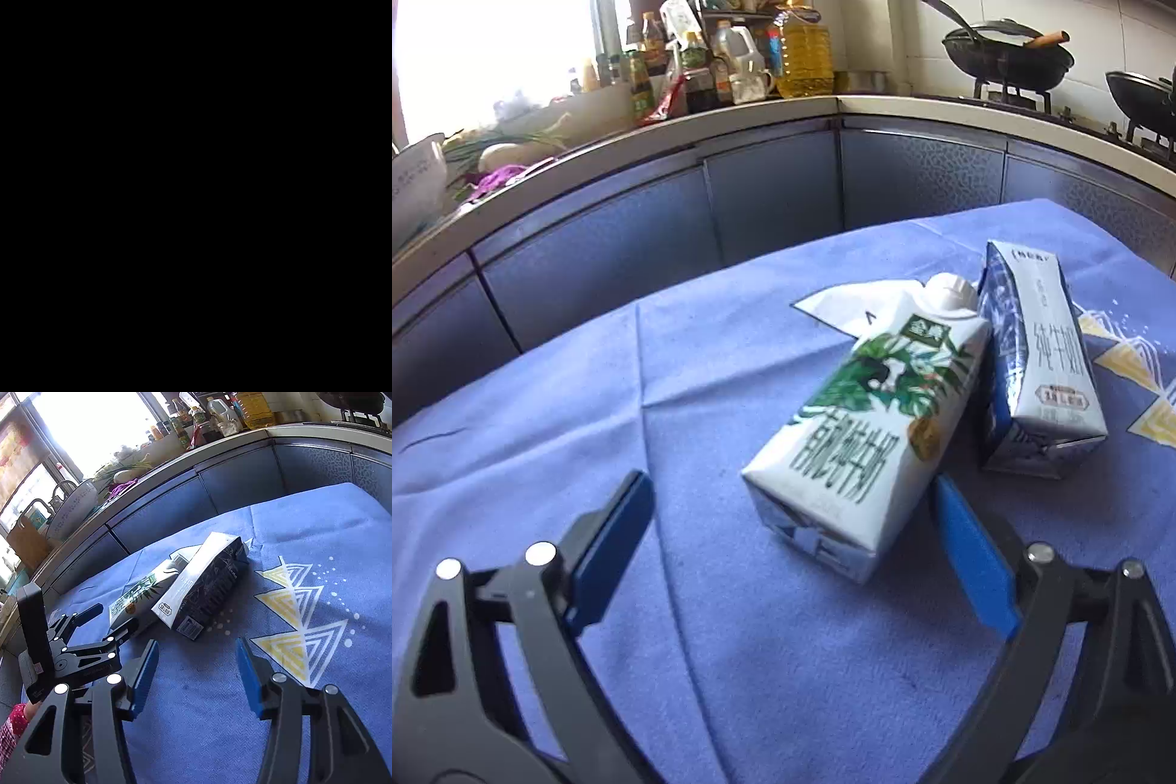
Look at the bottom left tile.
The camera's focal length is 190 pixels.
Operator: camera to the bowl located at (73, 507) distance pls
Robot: It's about 56.6 cm away.
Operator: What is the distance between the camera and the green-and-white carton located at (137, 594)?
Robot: I'd say 22.9 cm.
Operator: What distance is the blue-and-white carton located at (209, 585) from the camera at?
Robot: Maybe 18.9 cm.
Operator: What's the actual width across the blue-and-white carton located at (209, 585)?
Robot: About 5.9 cm across.
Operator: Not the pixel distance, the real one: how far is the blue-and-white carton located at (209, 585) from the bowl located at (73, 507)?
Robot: roughly 73.0 cm
